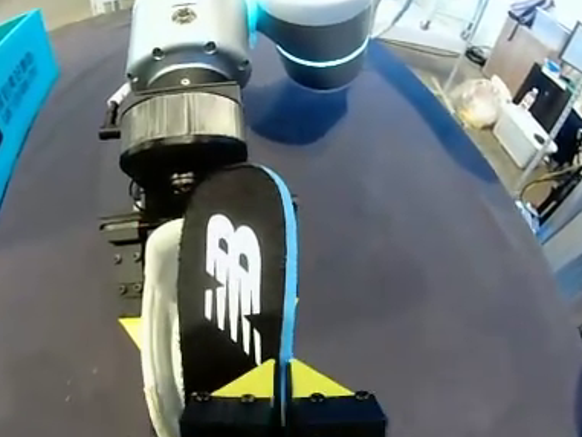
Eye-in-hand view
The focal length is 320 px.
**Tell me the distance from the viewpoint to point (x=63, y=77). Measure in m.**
0.414 metres.

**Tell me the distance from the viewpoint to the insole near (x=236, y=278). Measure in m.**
0.122 metres.

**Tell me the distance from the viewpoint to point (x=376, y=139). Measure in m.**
0.387 metres.

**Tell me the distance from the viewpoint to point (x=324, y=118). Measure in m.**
0.397 metres.

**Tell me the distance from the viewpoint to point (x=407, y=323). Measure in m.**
0.255 metres.

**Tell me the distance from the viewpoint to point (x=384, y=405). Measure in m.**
0.213 metres.

